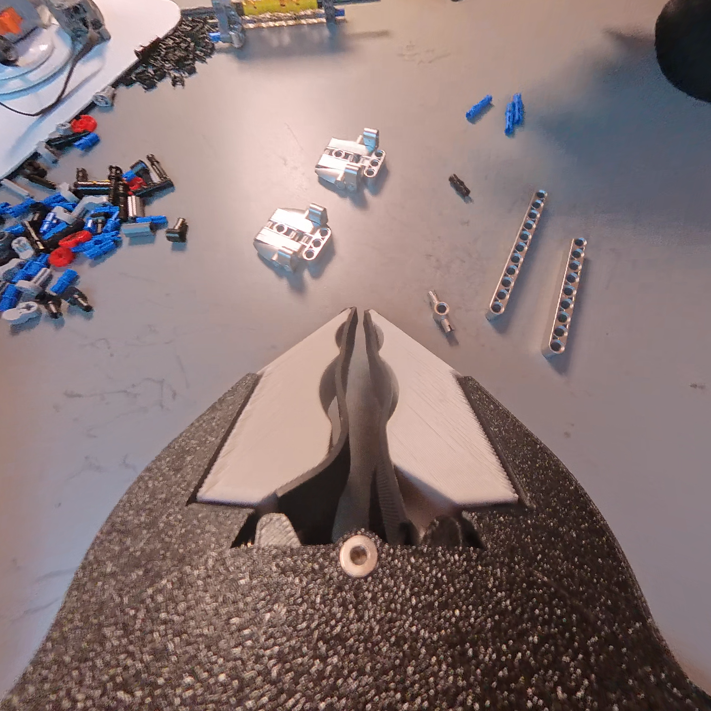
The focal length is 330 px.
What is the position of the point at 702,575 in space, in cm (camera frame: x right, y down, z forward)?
(13.7, 8.6, 12.5)

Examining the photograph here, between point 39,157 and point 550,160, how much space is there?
1.113ft

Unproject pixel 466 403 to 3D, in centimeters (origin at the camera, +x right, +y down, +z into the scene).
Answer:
(3.0, 1.3, 8.6)

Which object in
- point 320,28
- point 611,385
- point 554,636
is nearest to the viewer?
point 554,636

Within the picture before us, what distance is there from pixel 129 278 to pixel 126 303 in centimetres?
1.6

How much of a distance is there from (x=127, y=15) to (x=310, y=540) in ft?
1.374

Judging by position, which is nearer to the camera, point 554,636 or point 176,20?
point 554,636

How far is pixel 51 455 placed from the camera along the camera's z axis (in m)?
0.159

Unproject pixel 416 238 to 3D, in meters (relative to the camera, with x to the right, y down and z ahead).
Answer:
(0.037, -0.069, 0.188)

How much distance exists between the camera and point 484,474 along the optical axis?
6.9 cm

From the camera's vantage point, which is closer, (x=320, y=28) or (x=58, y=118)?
(x=58, y=118)

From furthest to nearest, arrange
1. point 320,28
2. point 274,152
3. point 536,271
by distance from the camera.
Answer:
1. point 320,28
2. point 274,152
3. point 536,271

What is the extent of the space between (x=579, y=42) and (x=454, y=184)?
17.4 cm

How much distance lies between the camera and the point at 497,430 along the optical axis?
3.11 inches

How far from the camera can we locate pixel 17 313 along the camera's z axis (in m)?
0.179

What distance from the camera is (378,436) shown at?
5.98 inches

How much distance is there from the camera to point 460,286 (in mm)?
175

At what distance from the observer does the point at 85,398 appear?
0.550ft

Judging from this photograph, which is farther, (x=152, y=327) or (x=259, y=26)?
(x=259, y=26)

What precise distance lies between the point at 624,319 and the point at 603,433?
0.202 feet

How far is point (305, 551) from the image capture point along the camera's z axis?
5.4 cm

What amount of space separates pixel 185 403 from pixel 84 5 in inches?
12.35

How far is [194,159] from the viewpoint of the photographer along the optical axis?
219 mm
